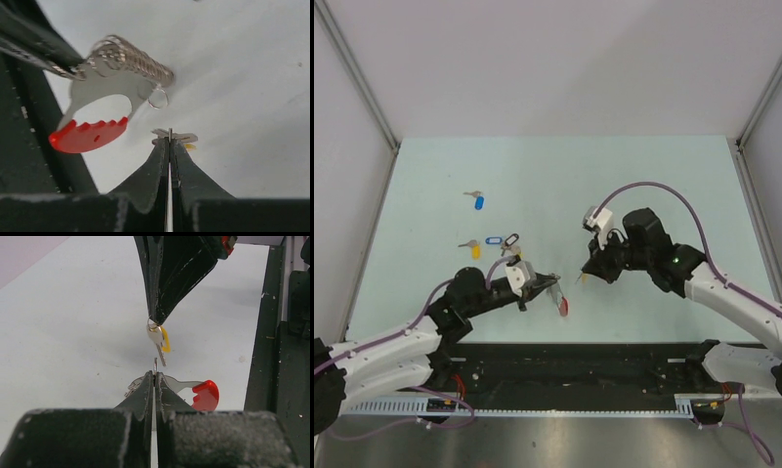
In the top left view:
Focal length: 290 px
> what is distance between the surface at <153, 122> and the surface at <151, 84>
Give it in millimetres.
About 54 millimetres
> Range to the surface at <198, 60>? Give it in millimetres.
About 302 millimetres
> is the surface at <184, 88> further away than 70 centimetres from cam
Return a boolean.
False
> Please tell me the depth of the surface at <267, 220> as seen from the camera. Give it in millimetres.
About 32 millimetres
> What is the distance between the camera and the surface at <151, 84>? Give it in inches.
About 10.5 inches
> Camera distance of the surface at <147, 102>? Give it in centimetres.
About 31.3 centimetres
